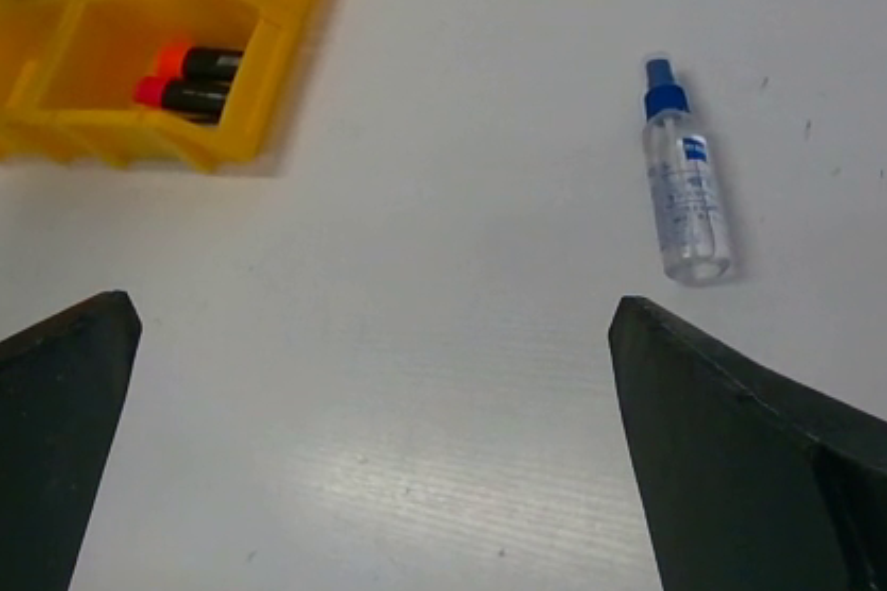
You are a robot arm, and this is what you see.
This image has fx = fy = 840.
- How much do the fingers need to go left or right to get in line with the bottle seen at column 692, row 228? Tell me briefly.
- Roughly 14.7 cm right for the bottle seen at column 692, row 228.
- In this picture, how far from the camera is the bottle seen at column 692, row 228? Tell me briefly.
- The camera is 40.7 cm from the bottle seen at column 692, row 228.
